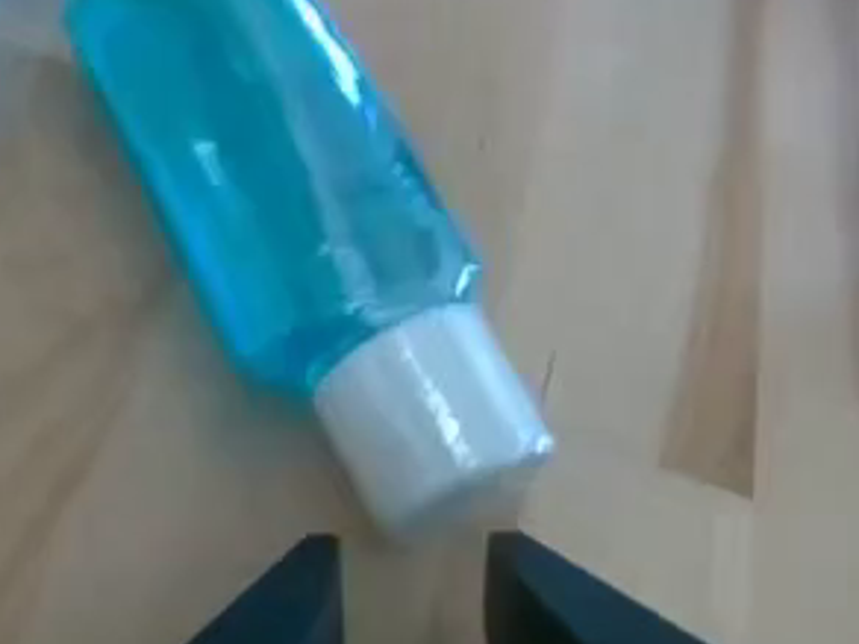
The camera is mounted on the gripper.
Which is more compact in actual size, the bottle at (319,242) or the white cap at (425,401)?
The white cap.

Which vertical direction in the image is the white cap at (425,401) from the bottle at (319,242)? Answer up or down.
Down.

